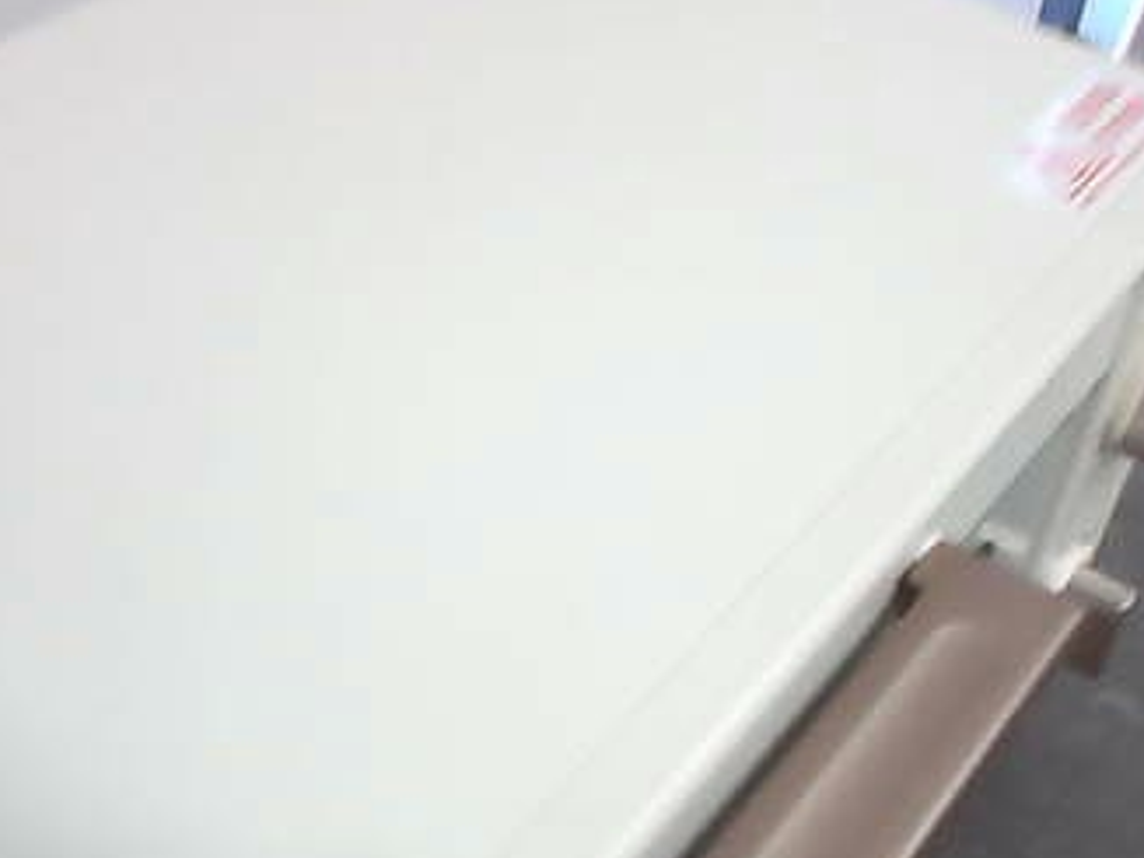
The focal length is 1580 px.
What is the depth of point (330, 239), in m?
0.273
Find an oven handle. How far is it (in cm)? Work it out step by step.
Location: (879, 782)
Opposite edges: (817, 713), (947, 814)
Span in pixels = √((947 − 817)² + (814 − 713)²) = 165 px
Physical span ≈ 2.4 cm
Distance = focal length × physical span ÷ span in pixels = 1580 × 2.4 ÷ 165 = 23.0 cm
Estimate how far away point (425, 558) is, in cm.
22.5
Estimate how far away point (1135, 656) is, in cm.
50.7
